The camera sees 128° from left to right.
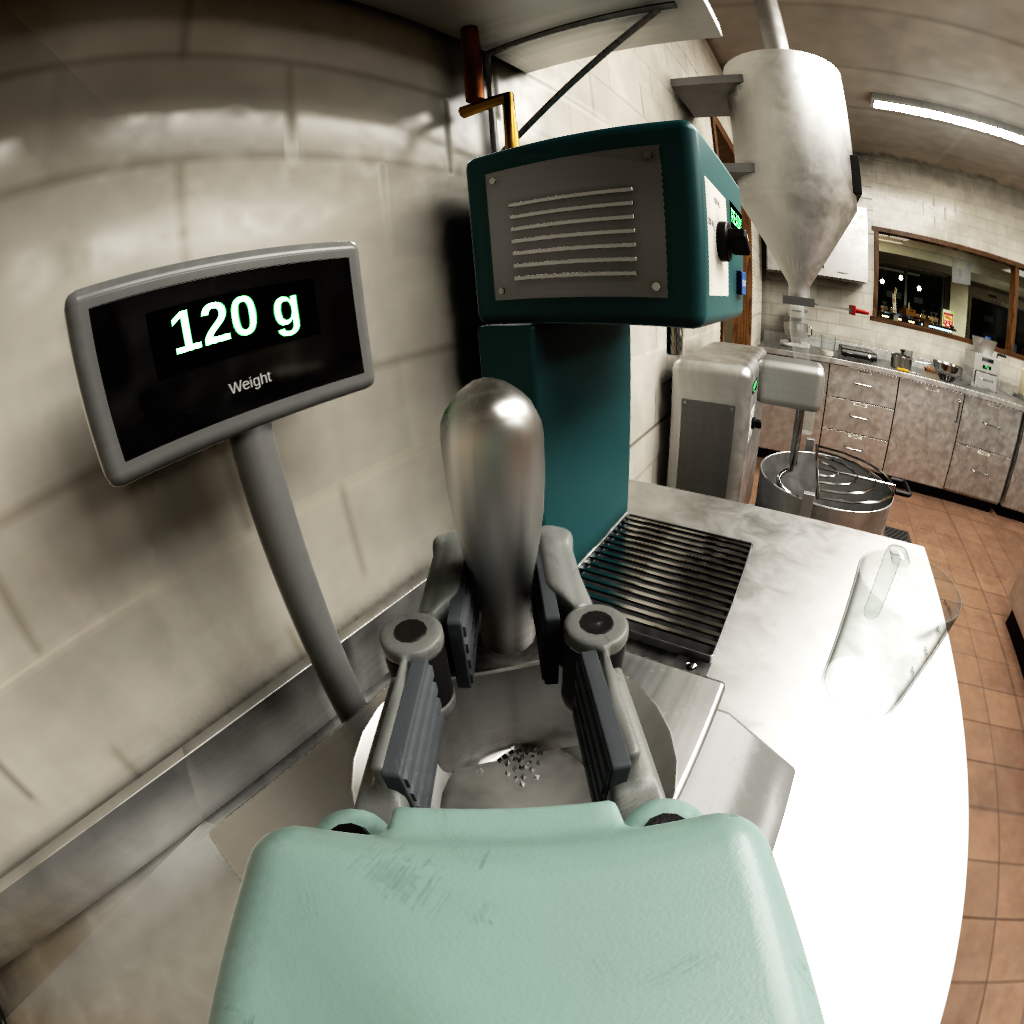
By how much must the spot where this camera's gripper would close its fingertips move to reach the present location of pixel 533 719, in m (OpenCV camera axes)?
(0.013, 0.084, 0.084)

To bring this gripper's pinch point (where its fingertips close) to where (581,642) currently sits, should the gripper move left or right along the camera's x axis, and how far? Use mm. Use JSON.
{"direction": "right", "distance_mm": 17}

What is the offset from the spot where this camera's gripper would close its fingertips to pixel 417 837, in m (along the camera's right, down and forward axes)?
(-0.010, 0.020, -0.086)

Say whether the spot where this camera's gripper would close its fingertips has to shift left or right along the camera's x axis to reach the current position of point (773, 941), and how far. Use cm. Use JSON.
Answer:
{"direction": "right", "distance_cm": 3.1}

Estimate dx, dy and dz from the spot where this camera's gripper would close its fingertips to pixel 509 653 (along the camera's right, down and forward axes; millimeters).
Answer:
(1, 22, 5)

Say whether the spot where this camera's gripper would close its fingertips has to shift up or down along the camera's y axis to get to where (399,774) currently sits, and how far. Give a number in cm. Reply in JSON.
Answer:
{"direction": "down", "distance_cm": 2.2}

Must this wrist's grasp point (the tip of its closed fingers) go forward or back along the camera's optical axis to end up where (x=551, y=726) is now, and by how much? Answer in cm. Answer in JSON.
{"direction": "forward", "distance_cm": 8.9}

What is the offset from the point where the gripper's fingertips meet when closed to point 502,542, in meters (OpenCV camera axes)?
(0.000, -0.016, -0.033)

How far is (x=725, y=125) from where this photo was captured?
1.510m

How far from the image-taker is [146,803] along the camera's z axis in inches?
9.57

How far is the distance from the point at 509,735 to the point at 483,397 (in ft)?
0.672

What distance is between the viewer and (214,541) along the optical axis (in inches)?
12.04

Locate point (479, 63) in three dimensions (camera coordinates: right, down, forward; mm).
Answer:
(-36, -493, 328)

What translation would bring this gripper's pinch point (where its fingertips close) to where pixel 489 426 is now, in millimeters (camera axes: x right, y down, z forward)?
(-2, -38, -52)

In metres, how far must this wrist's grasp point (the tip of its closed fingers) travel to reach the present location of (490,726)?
0.117

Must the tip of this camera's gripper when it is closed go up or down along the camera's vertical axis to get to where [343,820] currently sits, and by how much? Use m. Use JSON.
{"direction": "down", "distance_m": 0.026}

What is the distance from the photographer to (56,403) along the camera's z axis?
18.2 cm

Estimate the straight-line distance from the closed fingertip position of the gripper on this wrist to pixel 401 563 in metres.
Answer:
0.376
